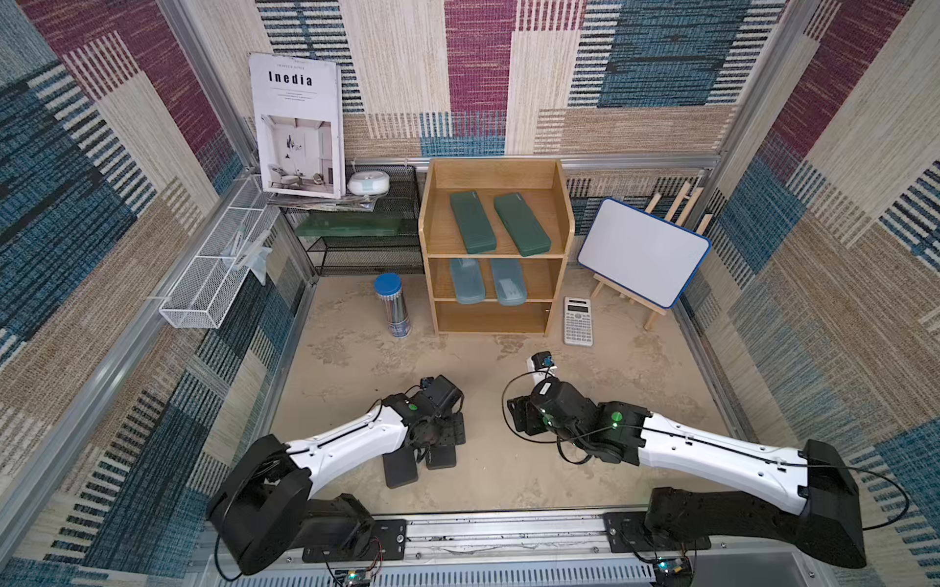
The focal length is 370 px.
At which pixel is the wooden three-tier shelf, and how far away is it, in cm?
(500, 232), 86.9 cm
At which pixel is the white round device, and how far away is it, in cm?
(366, 182), 87.6 cm
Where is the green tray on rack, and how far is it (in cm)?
(316, 222), 101.2 cm
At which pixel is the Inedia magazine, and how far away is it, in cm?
(300, 102), 77.5 cm
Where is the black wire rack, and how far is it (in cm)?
(327, 255), 118.6 cm
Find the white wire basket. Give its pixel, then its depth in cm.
(200, 295), 71.8 cm
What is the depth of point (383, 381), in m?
0.971
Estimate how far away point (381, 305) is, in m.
0.954
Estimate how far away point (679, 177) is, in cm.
102.5
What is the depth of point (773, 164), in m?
0.817
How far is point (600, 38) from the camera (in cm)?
76.1
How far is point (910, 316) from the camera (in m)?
0.565
